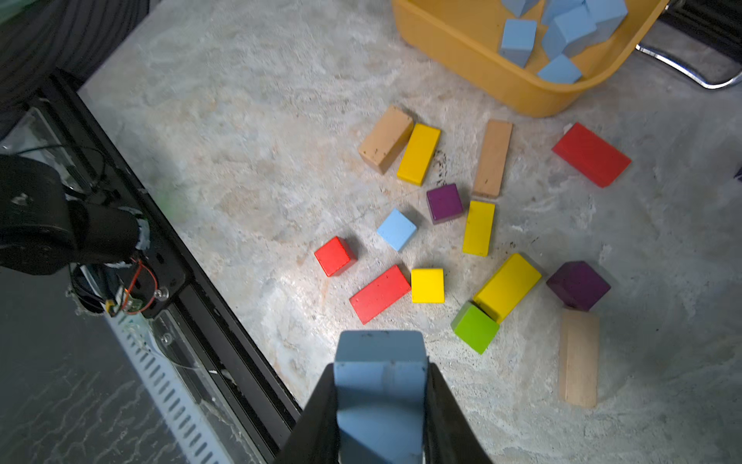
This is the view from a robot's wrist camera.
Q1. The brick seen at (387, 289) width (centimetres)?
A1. 3.0

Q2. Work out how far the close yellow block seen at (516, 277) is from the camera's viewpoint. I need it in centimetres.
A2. 25.5

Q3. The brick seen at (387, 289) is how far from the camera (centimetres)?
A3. 27.1

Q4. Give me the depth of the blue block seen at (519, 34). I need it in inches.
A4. 10.6

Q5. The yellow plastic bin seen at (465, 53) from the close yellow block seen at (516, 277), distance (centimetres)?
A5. 21.0

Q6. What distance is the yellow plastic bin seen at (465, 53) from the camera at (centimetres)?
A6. 25.4

